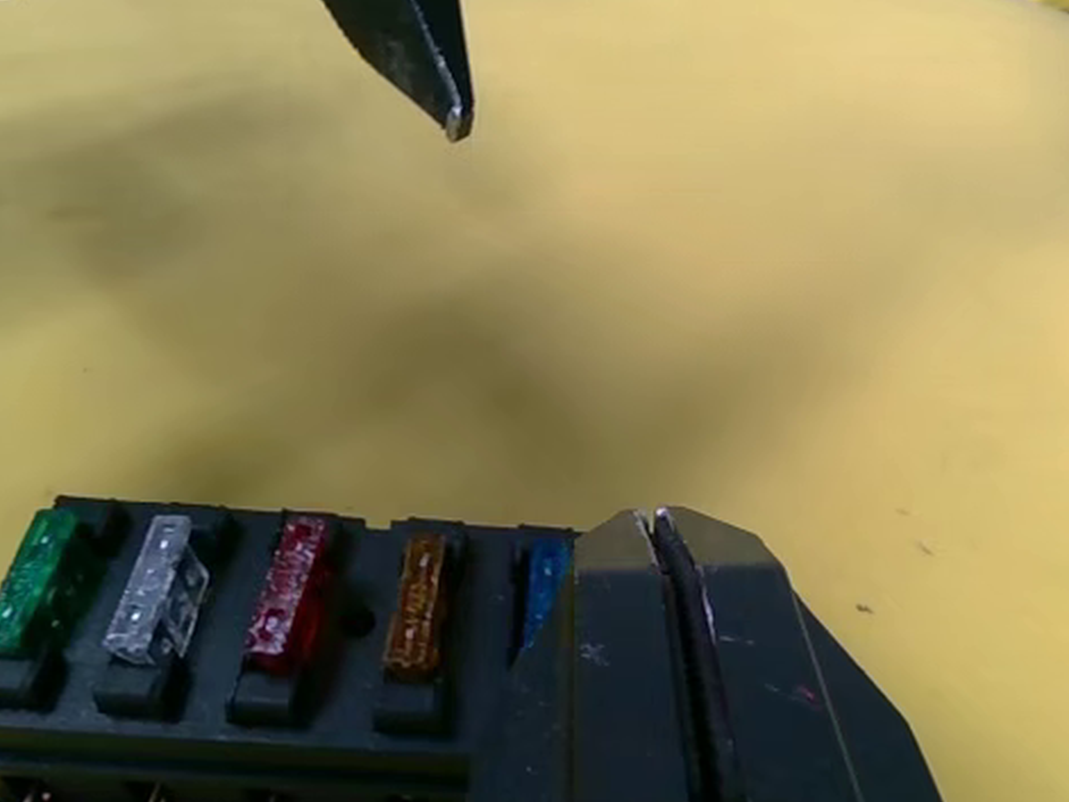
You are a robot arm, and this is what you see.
If you scanned the image starting at its right edge, which would you reach last, the red fuse near (289,612) or the green fuse near (46,585)? -> the green fuse
To move the red fuse near (289,612) toward the middle of the image, do I slide it right or left? -> right
